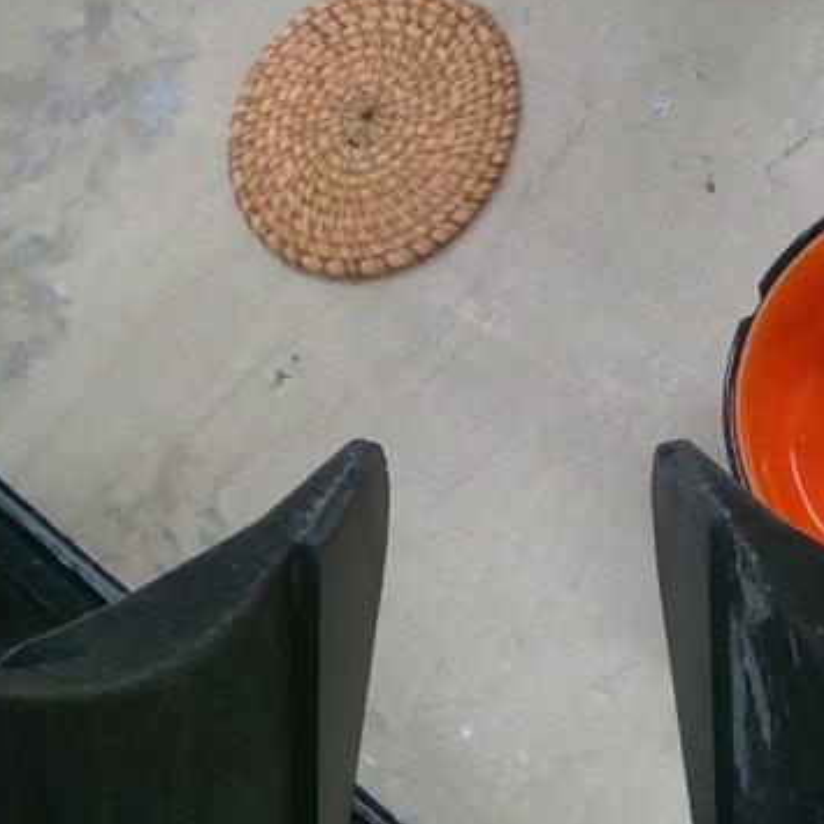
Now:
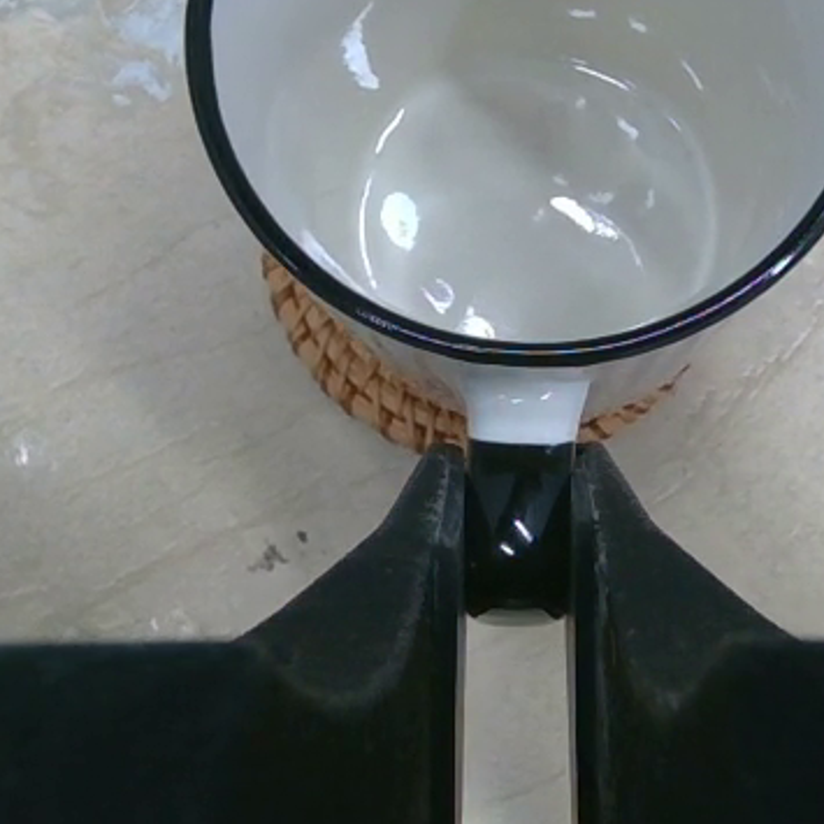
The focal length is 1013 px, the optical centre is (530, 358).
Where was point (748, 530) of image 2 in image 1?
[575, 256]
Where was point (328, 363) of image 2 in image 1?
[283, 241]
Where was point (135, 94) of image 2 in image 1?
[151, 136]
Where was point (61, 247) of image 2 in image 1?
[130, 238]
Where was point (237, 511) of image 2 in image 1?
[255, 356]
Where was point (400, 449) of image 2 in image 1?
[340, 282]
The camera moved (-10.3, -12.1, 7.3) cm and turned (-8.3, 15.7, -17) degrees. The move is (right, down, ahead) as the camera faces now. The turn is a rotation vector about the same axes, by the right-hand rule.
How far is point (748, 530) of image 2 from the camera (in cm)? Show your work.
In image 1: (575, 256)
Lens distortion: small
With the camera's turn undone = (575, 256) rotated by (8.3, -15.7, 17) degrees = (347, 78)
Shift in y = 78 - 530 = -452 px
Pixels from centre = 78 - 358 = -280 px
Depth = (focal length * move down - pixels from centre * move ahead) / shift = (1013 * (-12.1) - (-280) * 7.3) / (-452) = (-12257.3 - (-2044)) / (-452) = -10213.3 / (-452) = 22.6 cm
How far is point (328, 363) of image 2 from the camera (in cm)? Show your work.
In image 1: (283, 241)
Lens distortion: small
With the camera's turn undone = (283, 241) rotated by (8.3, -15.7, 17) degrees = (26, -55)
Shift in y = -55 - 363 = -418 px
Pixels from centre = -55 - 358 = -413 px
Depth = (focal length * move down - pixels from centre * move ahead) / shift = (1013 * (-12.1) - (-413) * 7.3) / (-418) = (-12257.3 - (-3014.9)) / (-418) = -9242.4 / (-418) = 22.1 cm
